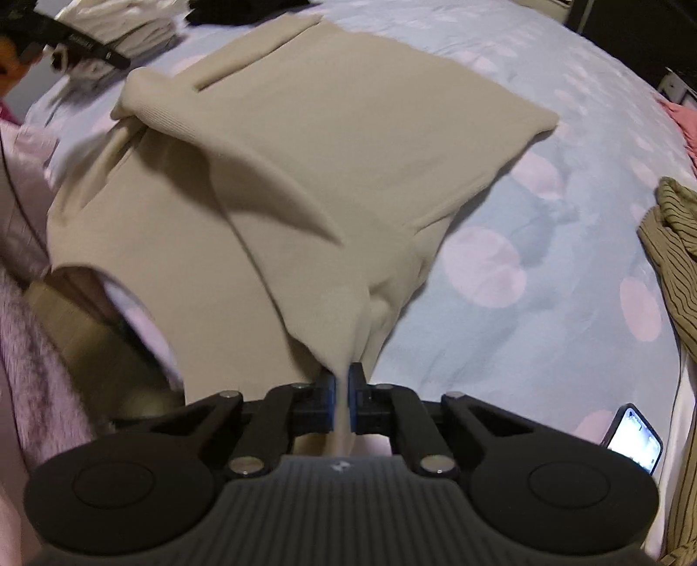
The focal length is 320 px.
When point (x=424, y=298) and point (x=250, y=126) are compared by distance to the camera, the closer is point (x=424, y=298).
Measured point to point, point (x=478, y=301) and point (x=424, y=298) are 0.042 m apart.
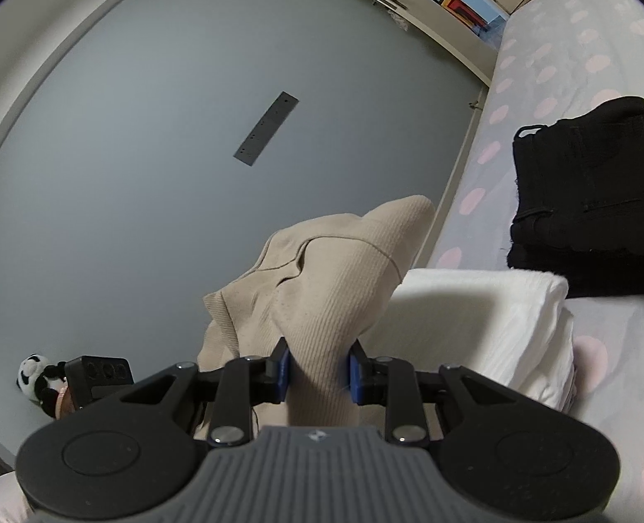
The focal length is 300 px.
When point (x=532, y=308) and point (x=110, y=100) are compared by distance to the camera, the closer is point (x=532, y=308).
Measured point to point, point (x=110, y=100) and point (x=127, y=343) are 1.187 m apart.
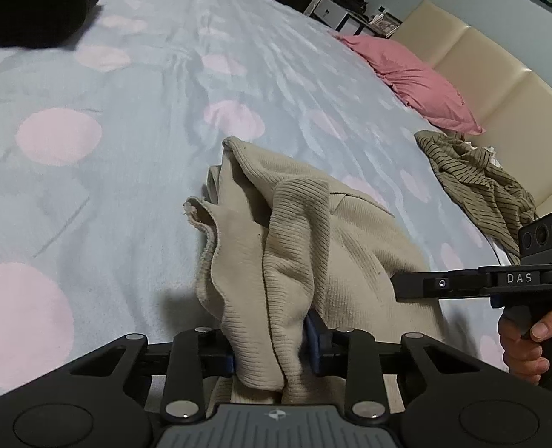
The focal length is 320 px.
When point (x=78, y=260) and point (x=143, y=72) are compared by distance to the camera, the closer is point (x=78, y=260).
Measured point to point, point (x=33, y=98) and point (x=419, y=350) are 0.325 m apart.
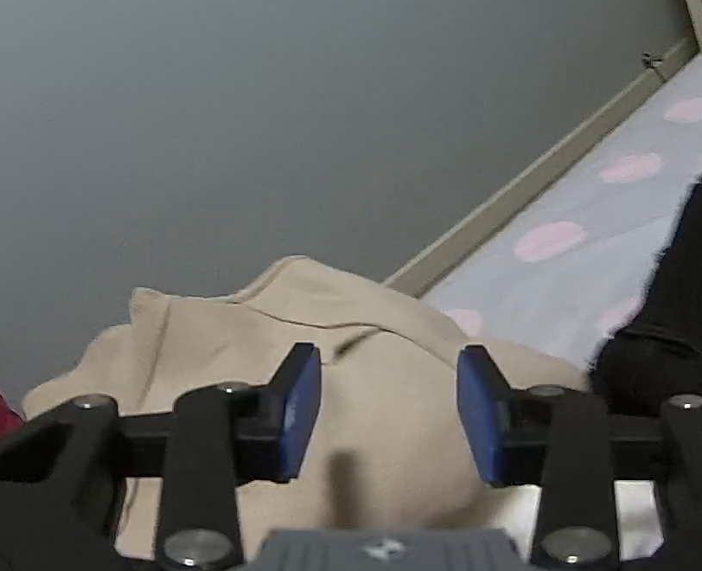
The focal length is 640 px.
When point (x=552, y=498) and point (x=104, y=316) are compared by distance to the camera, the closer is point (x=552, y=498).
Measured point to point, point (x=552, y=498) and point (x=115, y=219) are 1.297 m apart.
